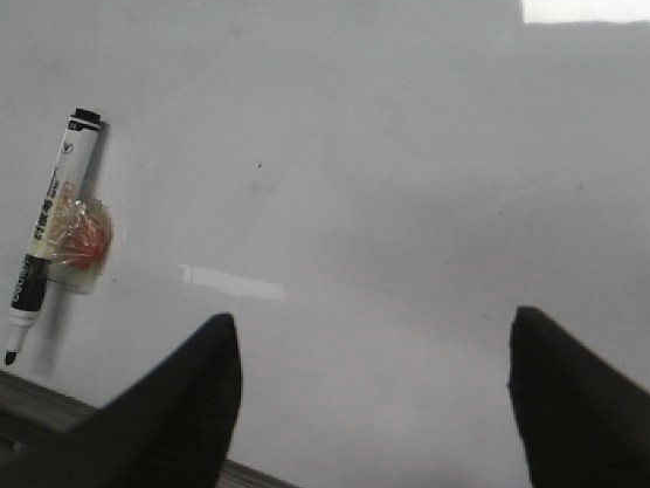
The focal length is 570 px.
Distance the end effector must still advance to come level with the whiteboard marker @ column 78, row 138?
Roughly 212 mm ahead of the tips.
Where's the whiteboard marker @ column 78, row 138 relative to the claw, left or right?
left
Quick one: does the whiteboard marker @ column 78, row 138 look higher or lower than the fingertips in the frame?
The whiteboard marker @ column 78, row 138 is higher in the frame.
